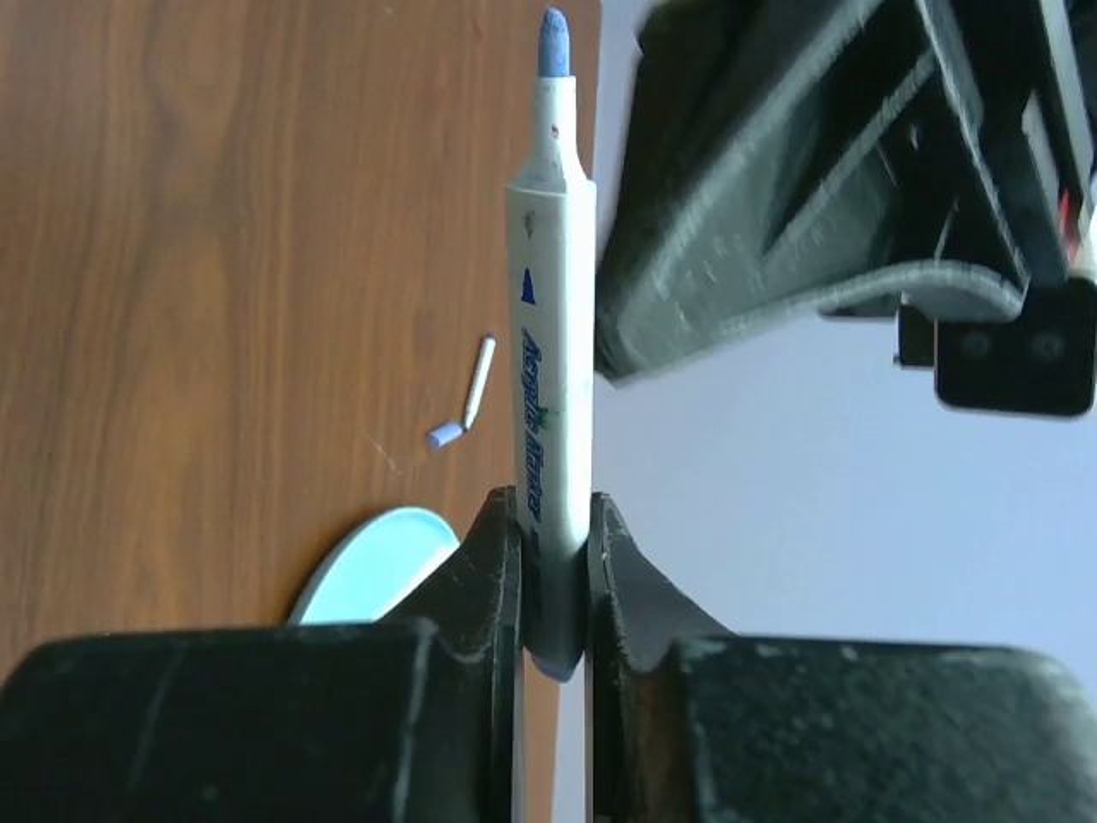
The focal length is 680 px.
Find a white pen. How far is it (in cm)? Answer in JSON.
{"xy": [551, 198], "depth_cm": 8.7}
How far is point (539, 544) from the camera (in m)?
0.112
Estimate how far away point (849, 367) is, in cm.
68.6
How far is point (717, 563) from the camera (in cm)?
71.4
